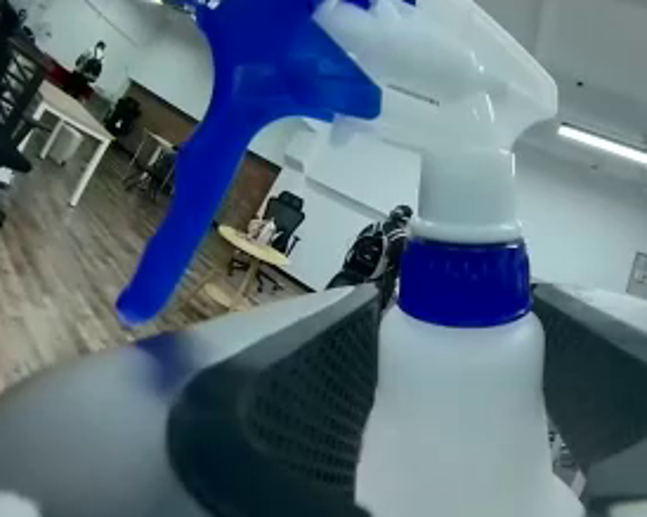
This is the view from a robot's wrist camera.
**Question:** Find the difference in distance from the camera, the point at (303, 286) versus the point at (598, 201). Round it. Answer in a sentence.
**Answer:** My estimate is 1.7 meters.

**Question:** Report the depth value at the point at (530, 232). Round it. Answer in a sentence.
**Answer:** It's about 3.9 meters away.

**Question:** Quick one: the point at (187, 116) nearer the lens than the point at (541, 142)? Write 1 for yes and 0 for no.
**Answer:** 0

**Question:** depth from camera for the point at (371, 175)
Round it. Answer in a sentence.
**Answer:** Its depth is about 4.8 meters.

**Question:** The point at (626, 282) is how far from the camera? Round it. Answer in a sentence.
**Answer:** It's 3.3 meters away.

